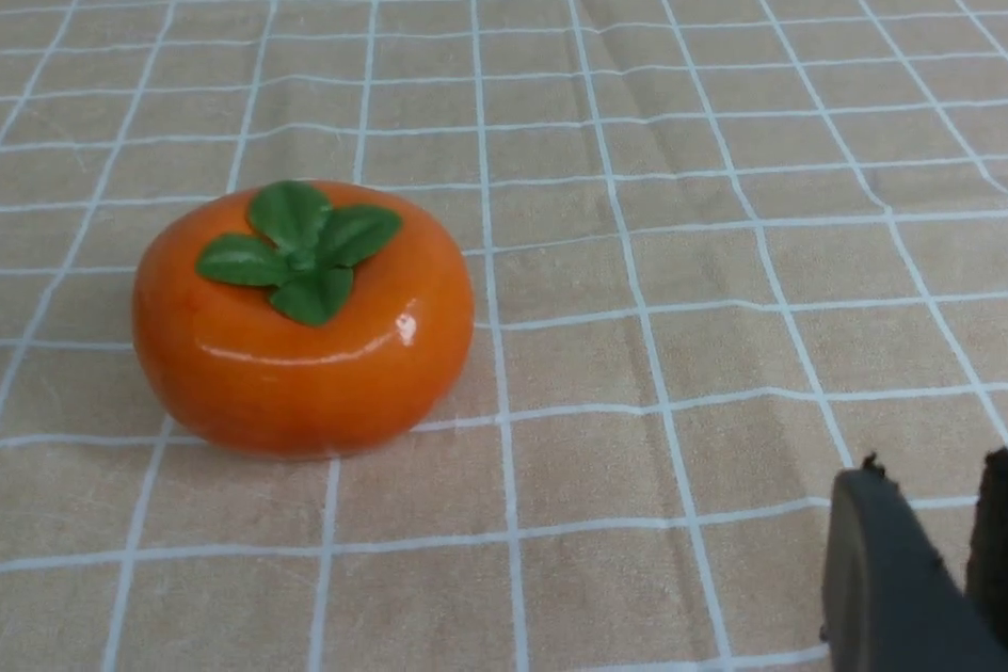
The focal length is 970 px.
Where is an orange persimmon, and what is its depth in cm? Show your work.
Location: (305, 294)
Opposite edges: (132, 320), (473, 320)
Size in the image = 473 − 132 = 341 px
Physical size ≈ 8.5 cm
Depth = focal length × physical size / size in the image = 970 × 8.5 / 341 = 24.2 cm
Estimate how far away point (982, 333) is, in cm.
30.4
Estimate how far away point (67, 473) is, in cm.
26.3
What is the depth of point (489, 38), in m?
0.446
